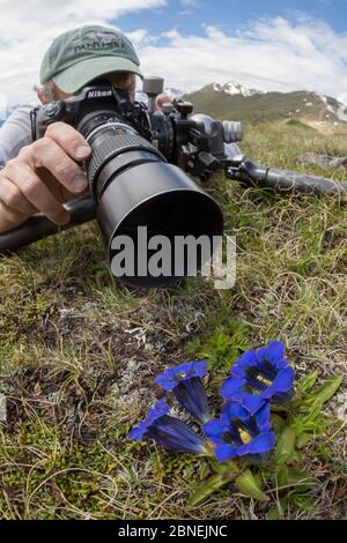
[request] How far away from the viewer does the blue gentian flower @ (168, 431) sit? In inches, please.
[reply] Approximately 22.3 in.
